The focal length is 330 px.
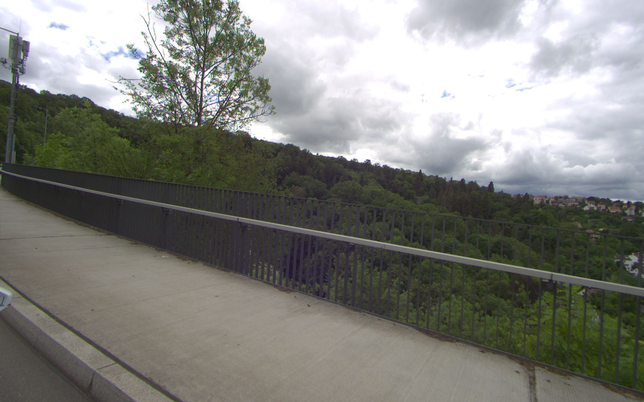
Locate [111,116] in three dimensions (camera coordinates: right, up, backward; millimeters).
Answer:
(-7488, 3170, -11678)

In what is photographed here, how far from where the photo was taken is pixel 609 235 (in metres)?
2.99

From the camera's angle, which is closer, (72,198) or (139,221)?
(139,221)

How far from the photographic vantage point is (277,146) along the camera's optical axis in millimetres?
12328

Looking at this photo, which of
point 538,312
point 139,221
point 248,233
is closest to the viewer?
point 248,233

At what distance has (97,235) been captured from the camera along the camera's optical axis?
23.9ft

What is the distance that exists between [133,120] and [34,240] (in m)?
7.14

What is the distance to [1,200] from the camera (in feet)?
39.4

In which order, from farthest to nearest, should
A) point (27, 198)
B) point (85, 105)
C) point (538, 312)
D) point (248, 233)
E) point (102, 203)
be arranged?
point (85, 105)
point (27, 198)
point (538, 312)
point (102, 203)
point (248, 233)

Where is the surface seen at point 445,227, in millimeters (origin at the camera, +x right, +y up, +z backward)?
(1371, -187, -3719)

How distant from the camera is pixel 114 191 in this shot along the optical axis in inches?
304

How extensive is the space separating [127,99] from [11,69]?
1892 cm

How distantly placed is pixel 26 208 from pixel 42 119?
58.0 m

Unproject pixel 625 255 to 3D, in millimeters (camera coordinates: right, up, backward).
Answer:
(2669, -389, -2927)

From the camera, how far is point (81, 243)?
6383mm

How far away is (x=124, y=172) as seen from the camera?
10579mm

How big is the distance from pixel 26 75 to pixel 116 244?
2534 cm

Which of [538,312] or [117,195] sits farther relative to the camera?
[538,312]

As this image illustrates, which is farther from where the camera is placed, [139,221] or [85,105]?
[85,105]

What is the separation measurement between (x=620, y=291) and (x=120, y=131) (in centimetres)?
1368

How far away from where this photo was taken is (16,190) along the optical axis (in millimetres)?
13704

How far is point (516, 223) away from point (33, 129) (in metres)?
69.4

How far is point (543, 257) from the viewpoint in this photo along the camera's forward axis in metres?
3.13
